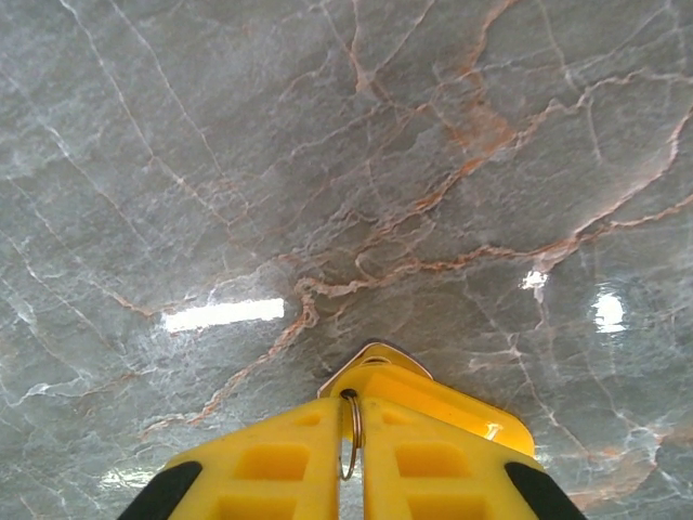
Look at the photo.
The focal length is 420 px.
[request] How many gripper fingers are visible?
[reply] There are two gripper fingers.
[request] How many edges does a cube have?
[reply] Twelve edges
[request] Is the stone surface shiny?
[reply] Yes, it reflects bright lights.
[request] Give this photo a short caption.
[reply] Gripper holding a ring over veined stone
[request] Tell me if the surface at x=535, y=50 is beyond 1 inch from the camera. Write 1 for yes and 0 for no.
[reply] 1
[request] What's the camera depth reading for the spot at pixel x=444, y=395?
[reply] 3.7 inches.
